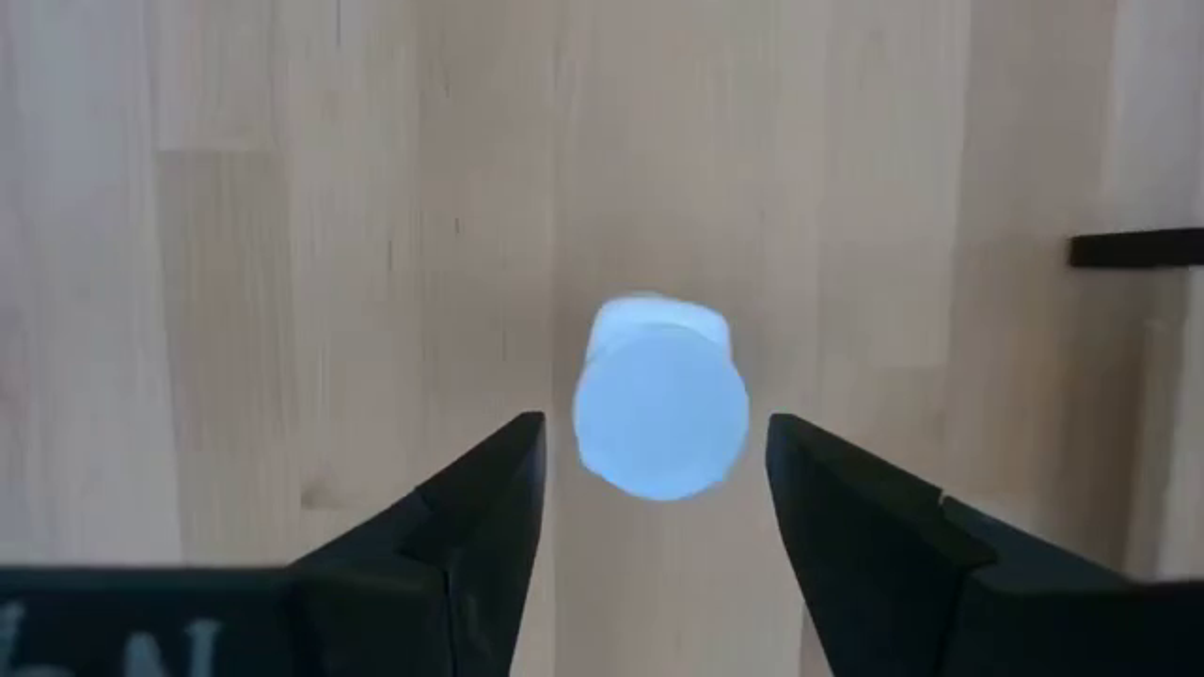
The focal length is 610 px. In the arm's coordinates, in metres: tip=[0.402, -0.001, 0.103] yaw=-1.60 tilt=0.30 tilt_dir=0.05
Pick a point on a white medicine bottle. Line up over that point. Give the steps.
White medicine bottle: pixel (657, 409)
Going straight down, the gripper lands at: (650, 411)
Gap right in the picture ≈ 0.002 m
Gap up in the picture ≈ 0.001 m
Picture right, in the arm's axes = (cos(yaw), sin(yaw)) = (cos(-1.60), sin(-1.60)) = (-0.029, -1.000)
Picture up, in the arm's axes = (-sin(yaw), cos(yaw)) = (1.000, -0.029)
Move = gap right × picture right + gap up × picture up = 0.002 × (-0.029, -1.000) + 0.001 × (1.000, -0.029) = (0.001, -0.002) m
Target = tip + move = (0.402, -0.001) + (0.001, -0.002) = (0.403, -0.003) m
Distance to move = √(0.001² + (-0.002)²) = 0.002 m
Lined up to begin with (within 0.02 m)? 0.002 < 0.02, so yes
